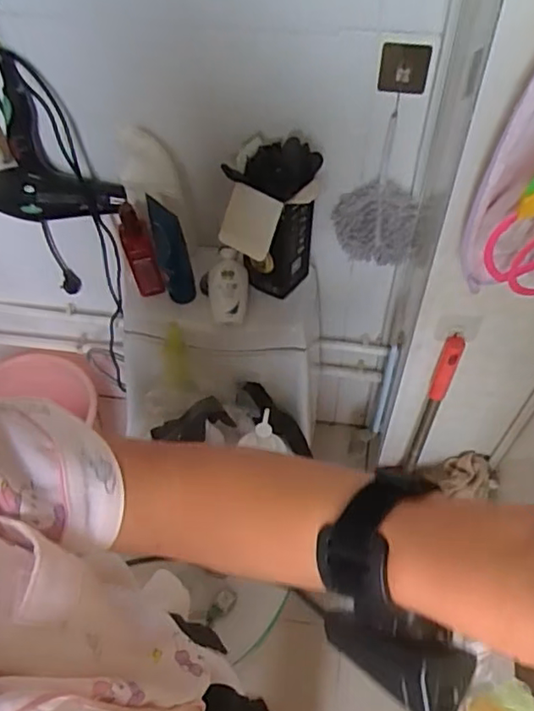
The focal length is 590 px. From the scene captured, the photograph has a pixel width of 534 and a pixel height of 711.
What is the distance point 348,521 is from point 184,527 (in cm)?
9.9

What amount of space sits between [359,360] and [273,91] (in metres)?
0.620

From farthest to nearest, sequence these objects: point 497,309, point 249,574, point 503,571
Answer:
point 497,309 > point 249,574 > point 503,571

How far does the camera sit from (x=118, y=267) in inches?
45.24

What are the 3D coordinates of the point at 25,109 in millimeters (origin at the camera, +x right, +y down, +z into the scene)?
(-352, -352, 943)

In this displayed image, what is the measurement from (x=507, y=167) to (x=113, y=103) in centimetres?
67.2

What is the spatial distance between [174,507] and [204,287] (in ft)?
2.531

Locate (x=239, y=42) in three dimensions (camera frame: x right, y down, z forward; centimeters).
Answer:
(-3.6, -42.1, 88.9)

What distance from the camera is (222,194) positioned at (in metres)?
1.084

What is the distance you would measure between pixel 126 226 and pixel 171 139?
195 millimetres

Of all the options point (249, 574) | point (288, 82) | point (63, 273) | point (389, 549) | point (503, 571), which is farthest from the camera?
point (63, 273)

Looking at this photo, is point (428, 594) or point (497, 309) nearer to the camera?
point (428, 594)

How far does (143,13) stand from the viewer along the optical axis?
910 mm

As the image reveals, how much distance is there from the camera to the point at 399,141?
940 mm

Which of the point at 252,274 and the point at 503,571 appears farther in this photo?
the point at 252,274

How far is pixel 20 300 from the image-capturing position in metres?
1.352

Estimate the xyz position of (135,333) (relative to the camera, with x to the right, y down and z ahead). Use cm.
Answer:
(-22.8, -3.2, 105.9)

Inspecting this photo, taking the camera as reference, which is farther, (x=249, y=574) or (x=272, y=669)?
(x=272, y=669)

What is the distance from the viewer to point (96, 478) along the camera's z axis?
28.8cm

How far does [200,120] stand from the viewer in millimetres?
1012

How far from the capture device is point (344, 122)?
0.933m

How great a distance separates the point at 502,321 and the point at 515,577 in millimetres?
723

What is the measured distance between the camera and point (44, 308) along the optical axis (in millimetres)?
1366
